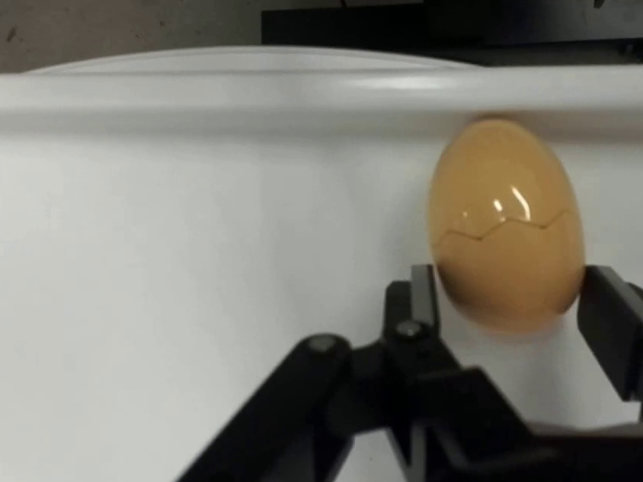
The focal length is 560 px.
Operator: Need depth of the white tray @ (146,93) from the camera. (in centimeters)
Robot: 19.3 centimeters
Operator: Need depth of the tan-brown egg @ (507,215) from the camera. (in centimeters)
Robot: 15.6 centimeters
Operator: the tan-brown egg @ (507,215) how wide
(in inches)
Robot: 1.8 inches
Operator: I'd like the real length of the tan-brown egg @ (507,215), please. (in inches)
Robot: 2.6 inches
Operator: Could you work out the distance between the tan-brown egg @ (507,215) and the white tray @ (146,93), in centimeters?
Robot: 13.1 centimeters
